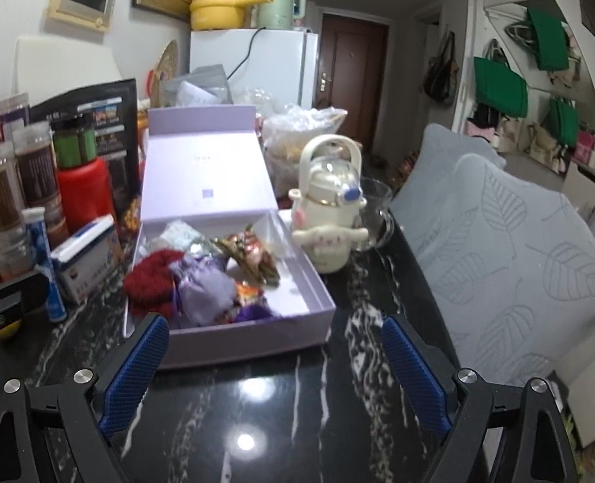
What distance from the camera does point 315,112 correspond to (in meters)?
0.565

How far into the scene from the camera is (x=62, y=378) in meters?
0.209

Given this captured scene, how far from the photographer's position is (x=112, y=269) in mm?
368

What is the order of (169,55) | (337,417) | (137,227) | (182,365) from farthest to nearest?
(169,55) → (137,227) → (182,365) → (337,417)

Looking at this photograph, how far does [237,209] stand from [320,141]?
0.174m

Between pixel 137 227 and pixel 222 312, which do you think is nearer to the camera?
pixel 222 312

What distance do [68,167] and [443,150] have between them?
102.6 cm

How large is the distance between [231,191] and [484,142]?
2.574ft

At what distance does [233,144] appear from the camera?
0.526 metres

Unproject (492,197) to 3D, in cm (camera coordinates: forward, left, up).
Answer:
(45.6, -38.0, 8.1)

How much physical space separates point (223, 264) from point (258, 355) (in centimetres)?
12.6

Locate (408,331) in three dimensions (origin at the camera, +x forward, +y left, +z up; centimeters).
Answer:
(10.0, -4.3, -3.4)

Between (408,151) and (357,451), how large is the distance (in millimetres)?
3101

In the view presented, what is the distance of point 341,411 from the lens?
0.824ft

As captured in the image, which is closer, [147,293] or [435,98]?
[147,293]

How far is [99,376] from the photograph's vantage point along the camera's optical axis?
0.065 metres

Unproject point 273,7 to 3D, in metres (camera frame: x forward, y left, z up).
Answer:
(0.830, 0.072, 0.905)

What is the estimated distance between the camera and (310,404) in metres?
0.256

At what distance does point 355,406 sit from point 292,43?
3.693 ft

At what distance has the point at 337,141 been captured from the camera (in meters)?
0.365

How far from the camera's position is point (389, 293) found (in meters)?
0.414

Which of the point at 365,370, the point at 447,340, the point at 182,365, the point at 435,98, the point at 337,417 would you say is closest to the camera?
the point at 337,417

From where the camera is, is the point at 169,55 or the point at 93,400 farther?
the point at 169,55
